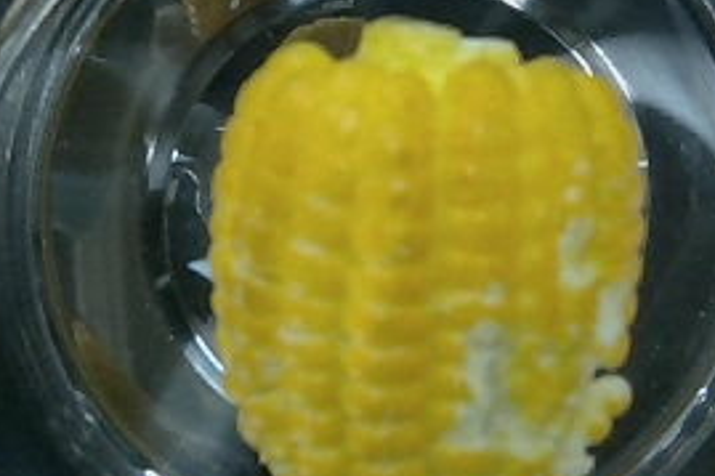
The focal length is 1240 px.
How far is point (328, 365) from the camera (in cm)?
13.2
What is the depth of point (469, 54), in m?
0.14
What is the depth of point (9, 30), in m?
0.23
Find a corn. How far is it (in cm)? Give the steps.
Position in the image: (431, 230)
Endpoints: (227, 373), (610, 373)
Size in pixels = 610 - 227 = 383 px
Real size ≈ 4.3 cm
Depth = focal length × real size / size in pixels = 1240 × 4.3 / 383 = 13.9 cm
